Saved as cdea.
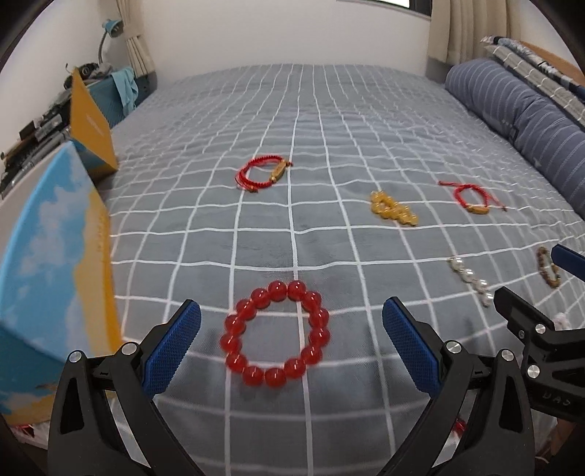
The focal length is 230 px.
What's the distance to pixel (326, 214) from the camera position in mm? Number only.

205

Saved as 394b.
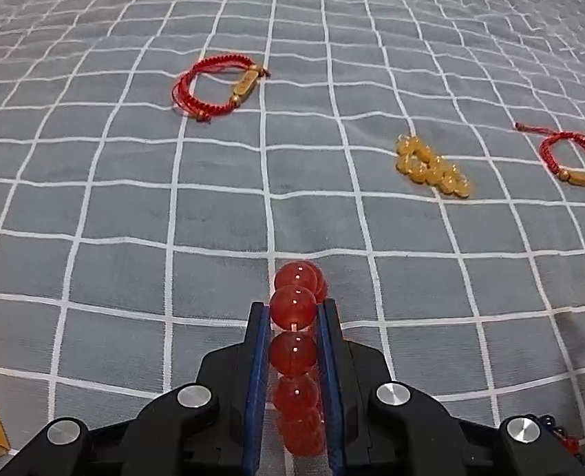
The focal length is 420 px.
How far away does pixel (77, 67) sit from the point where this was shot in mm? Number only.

281

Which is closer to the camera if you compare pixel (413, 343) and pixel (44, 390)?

pixel (44, 390)

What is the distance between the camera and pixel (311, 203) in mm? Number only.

222

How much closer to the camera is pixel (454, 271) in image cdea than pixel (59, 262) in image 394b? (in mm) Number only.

30

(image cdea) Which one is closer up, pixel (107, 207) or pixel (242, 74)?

pixel (107, 207)

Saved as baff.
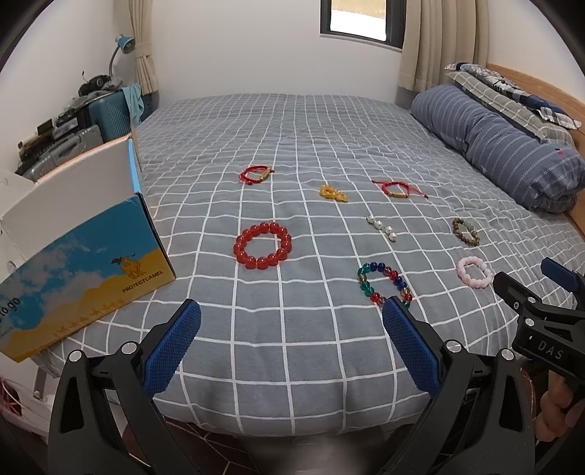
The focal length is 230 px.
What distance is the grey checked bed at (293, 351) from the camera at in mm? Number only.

182

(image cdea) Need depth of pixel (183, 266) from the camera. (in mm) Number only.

170

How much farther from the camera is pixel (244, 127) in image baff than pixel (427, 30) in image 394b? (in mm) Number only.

344

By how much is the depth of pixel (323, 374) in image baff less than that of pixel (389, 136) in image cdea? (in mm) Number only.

189

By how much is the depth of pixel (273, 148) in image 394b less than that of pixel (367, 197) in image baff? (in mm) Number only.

114

